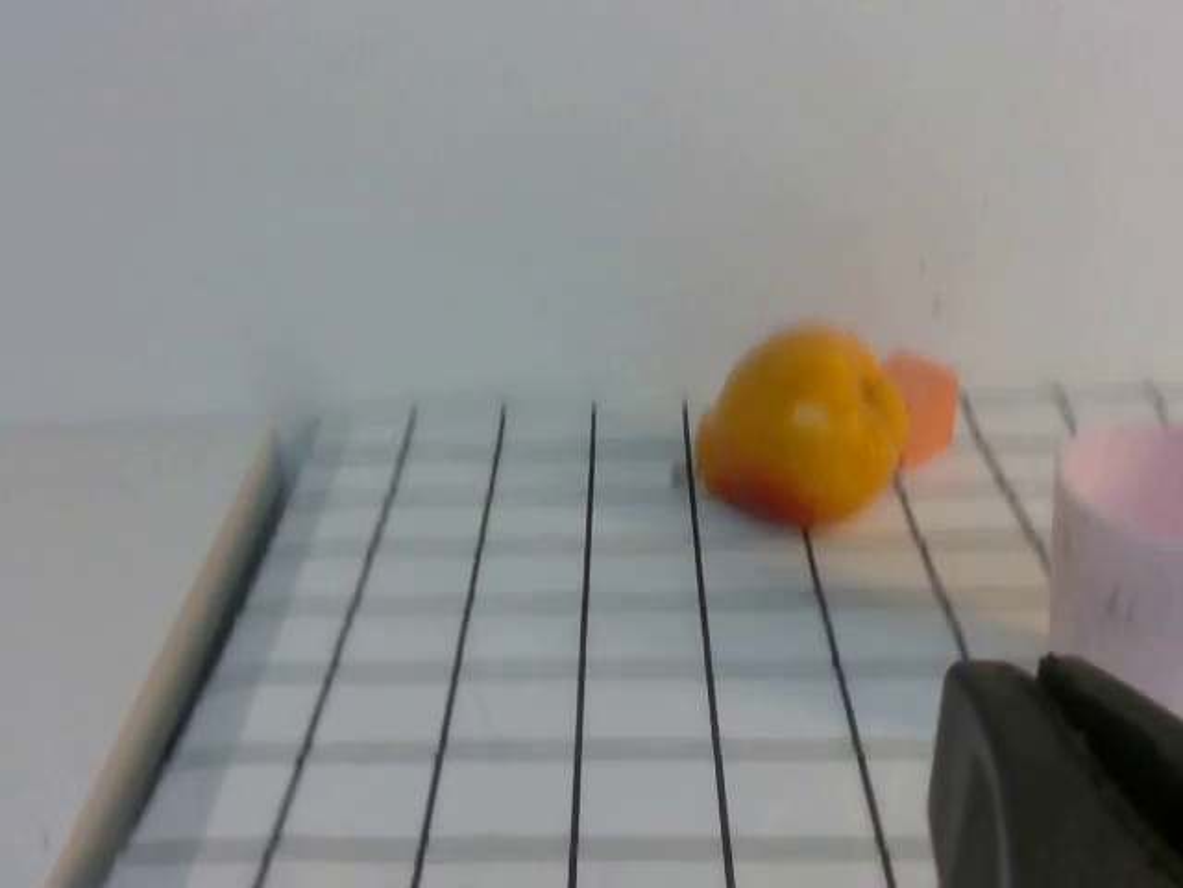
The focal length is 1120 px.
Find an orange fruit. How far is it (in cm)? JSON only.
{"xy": [803, 435], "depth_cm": 46.5}
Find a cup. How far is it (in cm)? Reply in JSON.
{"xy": [1119, 480], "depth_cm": 38.8}
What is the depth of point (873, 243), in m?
0.57
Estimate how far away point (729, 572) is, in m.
0.47
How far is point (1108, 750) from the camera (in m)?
0.09
